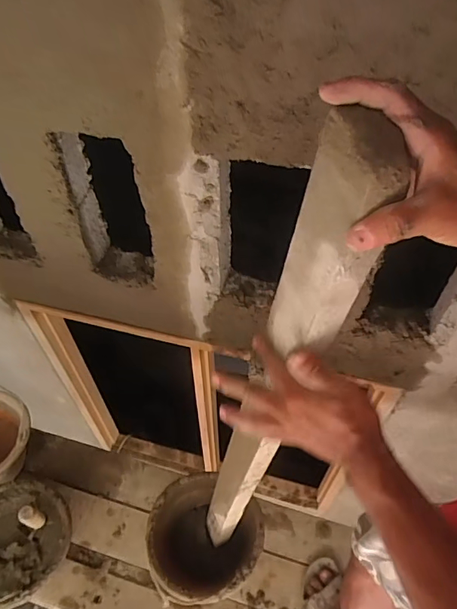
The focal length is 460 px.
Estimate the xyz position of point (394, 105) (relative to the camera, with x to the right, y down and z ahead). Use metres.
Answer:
(0.098, -0.118, 0.271)

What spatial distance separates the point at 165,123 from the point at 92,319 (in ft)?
2.579

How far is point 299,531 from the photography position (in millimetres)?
1165

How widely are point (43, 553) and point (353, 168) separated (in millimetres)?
1056

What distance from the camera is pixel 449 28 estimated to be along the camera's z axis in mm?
560

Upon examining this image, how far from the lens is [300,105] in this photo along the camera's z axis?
0.689m

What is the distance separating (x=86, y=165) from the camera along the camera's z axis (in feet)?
3.494

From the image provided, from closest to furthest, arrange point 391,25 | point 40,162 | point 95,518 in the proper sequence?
1. point 391,25
2. point 40,162
3. point 95,518

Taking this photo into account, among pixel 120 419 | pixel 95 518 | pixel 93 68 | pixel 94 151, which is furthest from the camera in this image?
pixel 120 419

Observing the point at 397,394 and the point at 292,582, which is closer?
the point at 292,582

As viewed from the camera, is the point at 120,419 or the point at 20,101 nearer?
the point at 20,101

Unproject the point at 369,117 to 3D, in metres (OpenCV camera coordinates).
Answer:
(0.086, -0.114, 0.279)

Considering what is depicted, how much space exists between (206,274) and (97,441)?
166.7cm

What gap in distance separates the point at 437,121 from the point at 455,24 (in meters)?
0.392

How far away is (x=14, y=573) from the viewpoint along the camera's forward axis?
0.970 meters

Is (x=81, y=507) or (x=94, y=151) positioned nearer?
(x=94, y=151)

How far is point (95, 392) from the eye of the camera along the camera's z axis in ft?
6.894

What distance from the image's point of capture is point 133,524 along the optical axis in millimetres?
1186

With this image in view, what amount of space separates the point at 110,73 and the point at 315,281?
563mm

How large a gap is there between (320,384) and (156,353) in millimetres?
2206

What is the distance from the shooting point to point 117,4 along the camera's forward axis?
64.0 centimetres

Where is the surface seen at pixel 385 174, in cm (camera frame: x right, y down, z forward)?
(9.4, -7.7, 27.4)

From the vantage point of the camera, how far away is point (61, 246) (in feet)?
3.763
